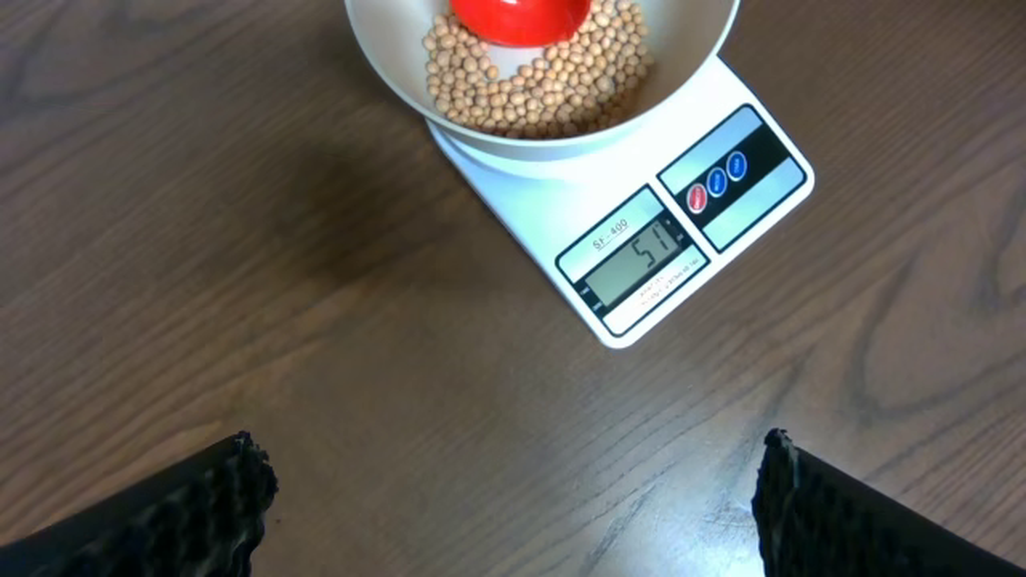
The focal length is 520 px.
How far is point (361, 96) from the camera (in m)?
0.322
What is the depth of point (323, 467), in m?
0.293
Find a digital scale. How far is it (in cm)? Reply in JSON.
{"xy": [632, 217], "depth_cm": 28.6}
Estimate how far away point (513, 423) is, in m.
0.294
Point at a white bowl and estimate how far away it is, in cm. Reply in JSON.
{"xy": [379, 32], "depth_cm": 23.5}
